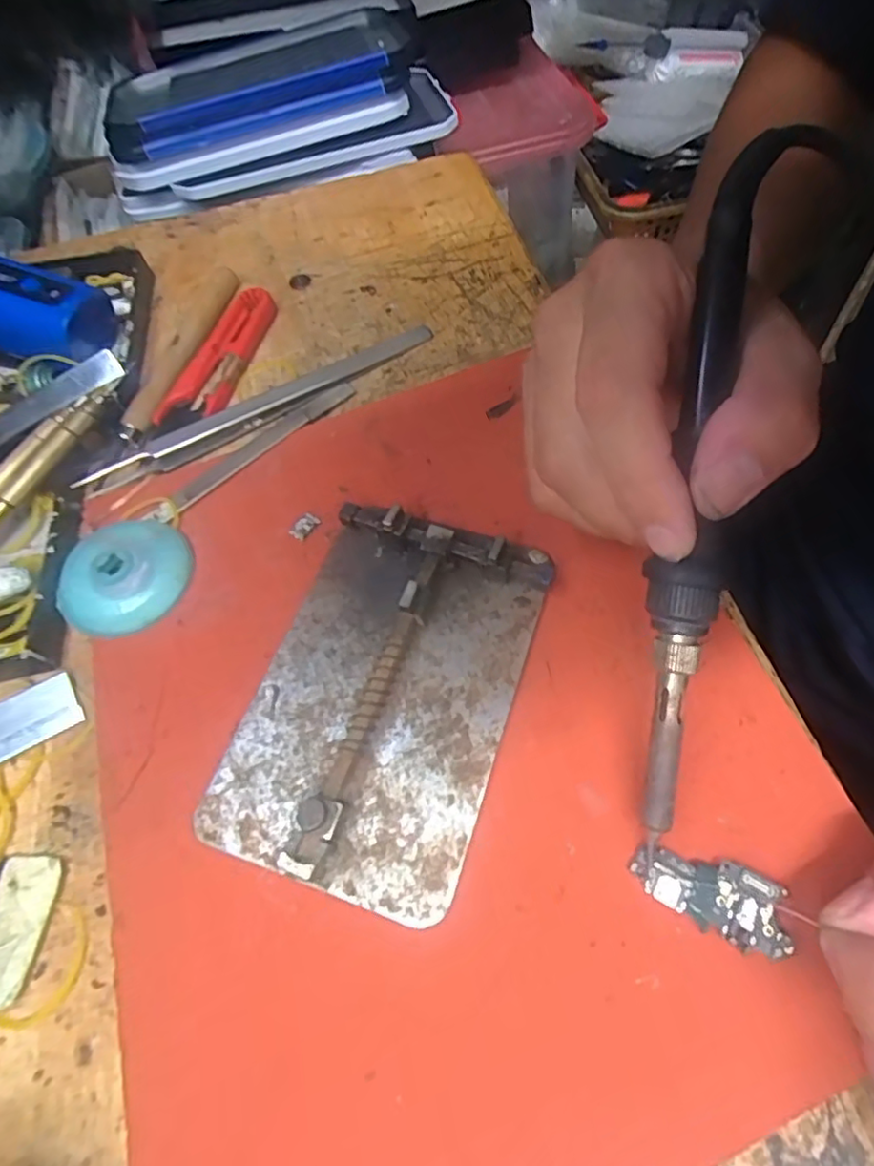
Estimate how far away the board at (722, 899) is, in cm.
16.6
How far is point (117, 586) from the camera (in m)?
0.212
